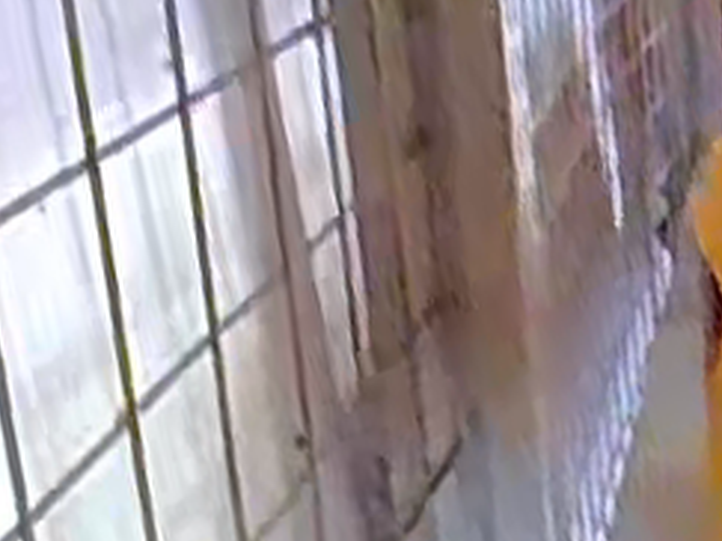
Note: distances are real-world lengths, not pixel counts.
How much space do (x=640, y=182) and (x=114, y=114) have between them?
106.3cm

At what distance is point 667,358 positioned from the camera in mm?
1246

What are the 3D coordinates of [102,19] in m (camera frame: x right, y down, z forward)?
(-0.072, -0.070, 0.557)

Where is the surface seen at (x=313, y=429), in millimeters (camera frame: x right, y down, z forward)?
(-16, 55, 676)

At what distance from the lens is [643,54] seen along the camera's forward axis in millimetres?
1573

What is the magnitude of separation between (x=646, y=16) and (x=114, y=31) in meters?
1.05

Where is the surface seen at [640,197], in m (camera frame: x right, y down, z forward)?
(0.231, -0.061, 1.603)

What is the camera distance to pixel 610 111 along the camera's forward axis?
1533mm

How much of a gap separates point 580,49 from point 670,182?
0.853 ft

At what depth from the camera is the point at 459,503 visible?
2.375 feet

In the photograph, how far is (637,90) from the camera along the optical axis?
1.57 metres

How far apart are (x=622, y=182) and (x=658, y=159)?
3.61 inches

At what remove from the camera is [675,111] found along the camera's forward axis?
1657 millimetres

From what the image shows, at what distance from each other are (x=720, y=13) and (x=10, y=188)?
1.34 m

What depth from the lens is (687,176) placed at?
5.622 ft

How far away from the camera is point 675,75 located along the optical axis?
1647 millimetres

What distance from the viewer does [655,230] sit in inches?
65.45
